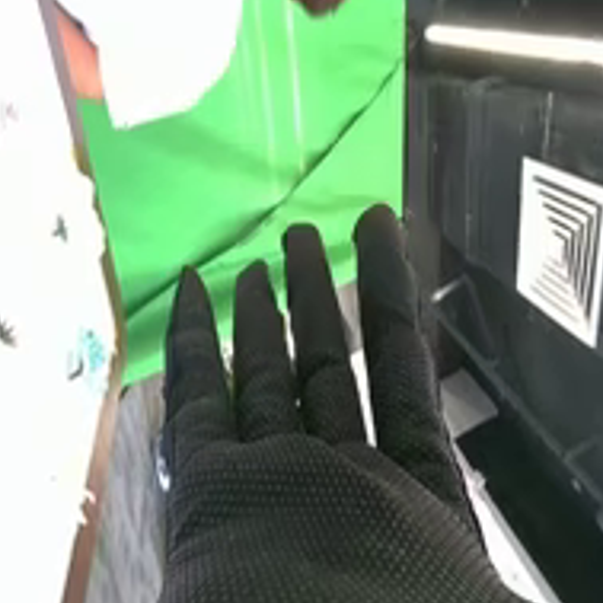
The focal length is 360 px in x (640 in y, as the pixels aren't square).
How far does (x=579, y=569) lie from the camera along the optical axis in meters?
2.489

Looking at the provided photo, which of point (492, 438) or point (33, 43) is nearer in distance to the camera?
point (33, 43)

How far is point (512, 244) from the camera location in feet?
7.205

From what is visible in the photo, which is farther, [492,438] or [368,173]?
[492,438]

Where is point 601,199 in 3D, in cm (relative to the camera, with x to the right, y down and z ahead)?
(141.2, -27.1, 172.5)

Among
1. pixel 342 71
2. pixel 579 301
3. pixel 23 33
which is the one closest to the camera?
pixel 23 33

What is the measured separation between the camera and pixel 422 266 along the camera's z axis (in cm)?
315.5

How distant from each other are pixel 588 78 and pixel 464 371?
1988mm

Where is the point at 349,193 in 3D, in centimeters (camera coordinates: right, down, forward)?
(18.4, -23.7, 140.4)

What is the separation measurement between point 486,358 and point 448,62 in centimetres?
128.1

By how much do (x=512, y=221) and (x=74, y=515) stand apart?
239.9 cm

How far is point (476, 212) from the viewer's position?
2.405 m

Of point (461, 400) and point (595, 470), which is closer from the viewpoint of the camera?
point (595, 470)

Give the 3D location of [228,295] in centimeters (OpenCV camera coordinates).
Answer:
(-29.6, -1.5, 144.4)

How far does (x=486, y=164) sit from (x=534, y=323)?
67.5 cm

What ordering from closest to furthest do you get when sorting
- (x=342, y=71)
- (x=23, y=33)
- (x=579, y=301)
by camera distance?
(x=23, y=33) < (x=342, y=71) < (x=579, y=301)

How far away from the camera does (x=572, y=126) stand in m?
1.813

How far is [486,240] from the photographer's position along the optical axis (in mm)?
2364

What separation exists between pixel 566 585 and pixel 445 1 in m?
2.357

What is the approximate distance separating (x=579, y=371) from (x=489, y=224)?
2.266 feet

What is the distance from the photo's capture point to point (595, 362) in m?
2.069

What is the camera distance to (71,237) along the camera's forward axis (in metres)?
0.345

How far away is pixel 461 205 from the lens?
2.516m
